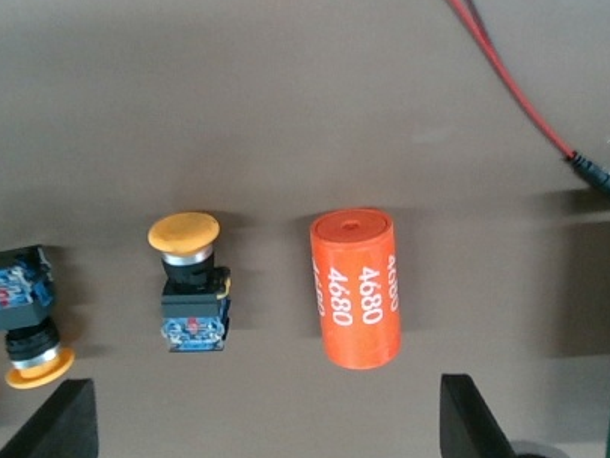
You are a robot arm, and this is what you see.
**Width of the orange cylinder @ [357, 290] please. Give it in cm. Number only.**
4.6

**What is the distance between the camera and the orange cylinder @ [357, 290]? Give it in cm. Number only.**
31.1

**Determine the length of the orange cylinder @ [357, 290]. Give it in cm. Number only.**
9.1

